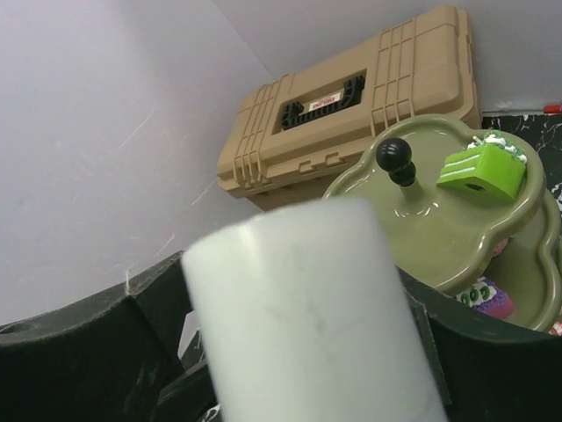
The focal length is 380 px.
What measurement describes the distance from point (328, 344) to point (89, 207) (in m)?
0.71

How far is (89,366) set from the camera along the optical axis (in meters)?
0.07

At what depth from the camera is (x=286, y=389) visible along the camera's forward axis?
0.08 meters

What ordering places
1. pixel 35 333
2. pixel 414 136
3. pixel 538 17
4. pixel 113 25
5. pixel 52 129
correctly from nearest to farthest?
pixel 35 333, pixel 414 136, pixel 538 17, pixel 52 129, pixel 113 25

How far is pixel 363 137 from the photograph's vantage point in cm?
53.4

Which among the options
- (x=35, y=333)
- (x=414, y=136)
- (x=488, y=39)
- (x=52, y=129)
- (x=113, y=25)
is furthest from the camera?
(x=113, y=25)

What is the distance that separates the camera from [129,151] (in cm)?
72.7

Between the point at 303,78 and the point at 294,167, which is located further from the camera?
the point at 303,78

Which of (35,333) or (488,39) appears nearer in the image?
(35,333)

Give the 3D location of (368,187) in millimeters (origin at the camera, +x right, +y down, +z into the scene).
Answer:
(92, -25, 399)

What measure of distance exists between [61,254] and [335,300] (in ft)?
2.33

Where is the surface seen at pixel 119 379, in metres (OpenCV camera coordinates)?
(-0.036, 0.038, 0.086)

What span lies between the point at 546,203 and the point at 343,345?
15.88 inches

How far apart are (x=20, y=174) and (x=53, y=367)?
0.68 m

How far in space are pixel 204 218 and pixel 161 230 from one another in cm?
10.1

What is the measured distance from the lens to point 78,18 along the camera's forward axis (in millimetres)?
647

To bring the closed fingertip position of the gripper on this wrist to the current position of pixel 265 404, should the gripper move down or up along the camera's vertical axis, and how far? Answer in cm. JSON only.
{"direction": "down", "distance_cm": 2.0}

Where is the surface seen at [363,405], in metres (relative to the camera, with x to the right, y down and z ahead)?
(0.016, 0.039, 0.075)

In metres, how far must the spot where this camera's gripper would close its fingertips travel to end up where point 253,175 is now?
0.50

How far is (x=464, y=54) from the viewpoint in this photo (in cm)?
50.2

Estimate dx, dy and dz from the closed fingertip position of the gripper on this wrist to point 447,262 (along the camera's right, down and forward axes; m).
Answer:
(0.137, 0.022, 0.153)

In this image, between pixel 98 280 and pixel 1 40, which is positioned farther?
pixel 98 280

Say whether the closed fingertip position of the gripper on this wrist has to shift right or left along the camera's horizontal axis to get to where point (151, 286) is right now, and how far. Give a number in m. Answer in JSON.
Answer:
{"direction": "left", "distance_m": 0.034}

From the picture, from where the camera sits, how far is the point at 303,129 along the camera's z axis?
1.924 ft

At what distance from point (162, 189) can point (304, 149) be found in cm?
34.1

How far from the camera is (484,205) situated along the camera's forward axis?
313 millimetres

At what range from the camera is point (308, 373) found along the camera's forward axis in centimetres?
7.6
